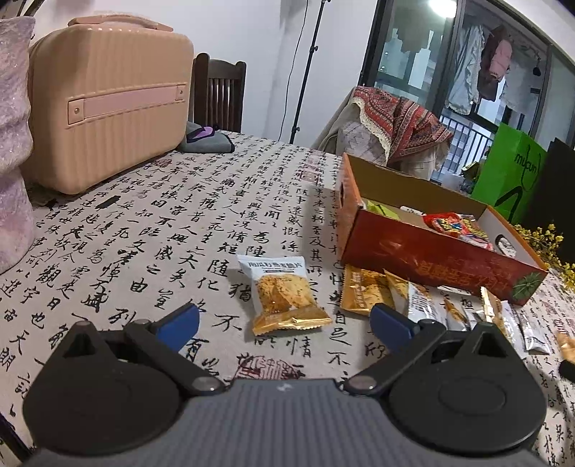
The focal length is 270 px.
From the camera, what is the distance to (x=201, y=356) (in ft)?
0.538

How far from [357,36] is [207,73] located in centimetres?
135.2

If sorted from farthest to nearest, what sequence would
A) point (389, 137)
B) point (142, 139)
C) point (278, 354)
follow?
point (389, 137) → point (142, 139) → point (278, 354)

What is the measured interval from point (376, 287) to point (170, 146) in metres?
0.426

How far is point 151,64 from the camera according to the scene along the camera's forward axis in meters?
0.307

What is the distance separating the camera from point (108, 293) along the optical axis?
185 millimetres

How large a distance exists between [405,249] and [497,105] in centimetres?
415.5

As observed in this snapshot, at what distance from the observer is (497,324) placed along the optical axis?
0.589 ft

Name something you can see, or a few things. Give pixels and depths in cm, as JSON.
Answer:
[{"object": "lone packet", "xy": [284, 295], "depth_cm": 20.0}]

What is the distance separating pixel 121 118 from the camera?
0.301 m

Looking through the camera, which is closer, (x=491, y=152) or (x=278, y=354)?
(x=278, y=354)

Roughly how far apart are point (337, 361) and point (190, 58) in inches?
20.18

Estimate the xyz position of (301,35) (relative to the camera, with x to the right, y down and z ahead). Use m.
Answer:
(0.105, -1.314, 1.367)

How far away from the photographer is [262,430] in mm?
44

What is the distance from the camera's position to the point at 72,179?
25.7cm

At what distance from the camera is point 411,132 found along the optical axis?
1019 millimetres

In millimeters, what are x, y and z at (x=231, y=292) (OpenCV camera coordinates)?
(-46, 45, 221)

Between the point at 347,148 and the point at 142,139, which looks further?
the point at 347,148
